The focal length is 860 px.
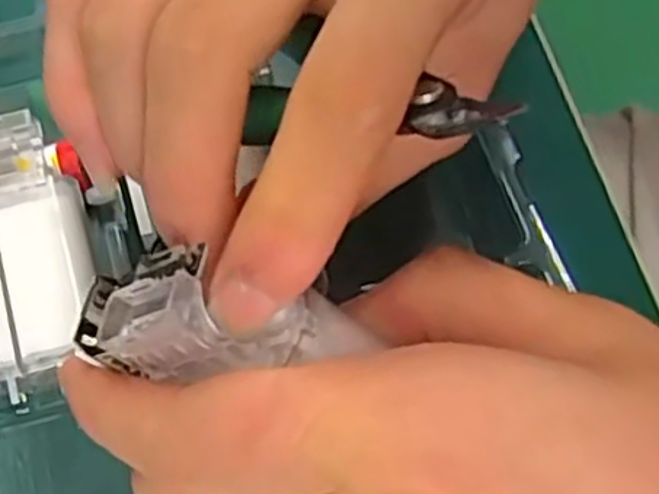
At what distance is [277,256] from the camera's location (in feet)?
0.49

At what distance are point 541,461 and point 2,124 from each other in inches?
7.32

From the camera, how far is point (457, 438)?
13.8 cm

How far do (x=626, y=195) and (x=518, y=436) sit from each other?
35.7 centimetres

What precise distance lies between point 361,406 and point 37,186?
0.470 ft

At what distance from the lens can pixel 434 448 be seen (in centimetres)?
13.7

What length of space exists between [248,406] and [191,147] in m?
0.05

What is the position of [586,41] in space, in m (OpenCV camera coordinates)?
(0.144, -0.117, 0.520)

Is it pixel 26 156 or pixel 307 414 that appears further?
pixel 26 156

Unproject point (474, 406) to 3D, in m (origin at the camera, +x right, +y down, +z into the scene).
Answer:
(0.022, 0.025, 0.140)

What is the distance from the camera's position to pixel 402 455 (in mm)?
138

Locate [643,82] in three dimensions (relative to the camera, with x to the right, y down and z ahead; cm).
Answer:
(17.6, -9.4, 52.5)

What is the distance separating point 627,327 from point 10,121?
7.09 inches

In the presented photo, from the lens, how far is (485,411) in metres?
0.14

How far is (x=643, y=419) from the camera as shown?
142 millimetres

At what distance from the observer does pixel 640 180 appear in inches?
18.50

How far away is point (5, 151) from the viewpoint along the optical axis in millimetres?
254

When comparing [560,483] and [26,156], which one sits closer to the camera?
[560,483]

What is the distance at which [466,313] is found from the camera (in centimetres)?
16.6

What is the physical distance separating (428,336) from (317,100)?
5.3 cm

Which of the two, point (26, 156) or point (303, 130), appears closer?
point (303, 130)
